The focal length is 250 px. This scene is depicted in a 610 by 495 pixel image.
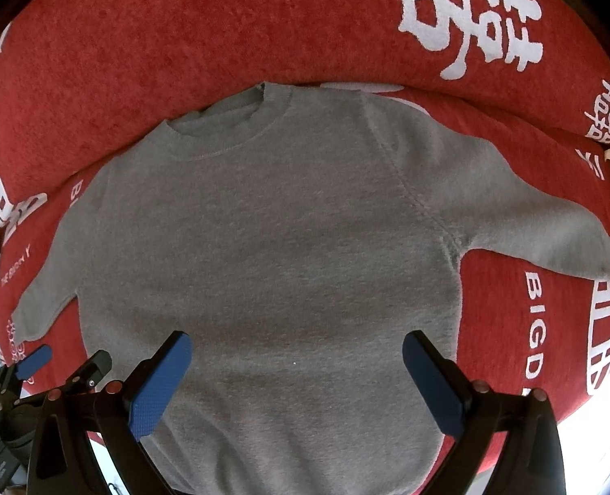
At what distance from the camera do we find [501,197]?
0.197 meters

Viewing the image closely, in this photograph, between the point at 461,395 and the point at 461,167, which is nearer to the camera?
the point at 461,395

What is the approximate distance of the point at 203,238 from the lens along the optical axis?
216 mm

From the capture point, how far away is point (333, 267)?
197 mm

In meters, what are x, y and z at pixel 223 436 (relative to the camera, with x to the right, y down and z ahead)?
(-0.073, 0.171, 0.171)

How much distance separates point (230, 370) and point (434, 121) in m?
0.321

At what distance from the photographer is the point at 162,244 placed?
0.219 m

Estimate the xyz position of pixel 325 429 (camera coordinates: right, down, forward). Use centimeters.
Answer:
(1.8, 15.0, 16.7)

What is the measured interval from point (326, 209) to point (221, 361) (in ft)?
0.511

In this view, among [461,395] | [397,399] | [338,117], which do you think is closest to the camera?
[461,395]

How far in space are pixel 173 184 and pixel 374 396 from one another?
0.279 meters

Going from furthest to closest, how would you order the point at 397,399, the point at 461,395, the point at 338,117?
the point at 338,117 > the point at 397,399 > the point at 461,395

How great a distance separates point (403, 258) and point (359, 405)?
12.6 centimetres

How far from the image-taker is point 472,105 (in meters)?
0.240

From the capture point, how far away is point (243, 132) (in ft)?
0.781

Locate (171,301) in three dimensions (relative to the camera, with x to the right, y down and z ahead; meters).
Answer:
(-0.122, 0.049, 0.204)

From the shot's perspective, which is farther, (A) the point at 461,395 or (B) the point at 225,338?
(B) the point at 225,338

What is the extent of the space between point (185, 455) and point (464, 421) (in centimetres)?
26.4

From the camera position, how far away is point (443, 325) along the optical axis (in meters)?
0.175

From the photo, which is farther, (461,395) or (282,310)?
(282,310)

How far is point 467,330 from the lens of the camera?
0.182 m

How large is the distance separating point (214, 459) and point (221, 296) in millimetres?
171

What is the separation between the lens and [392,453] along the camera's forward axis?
158 millimetres
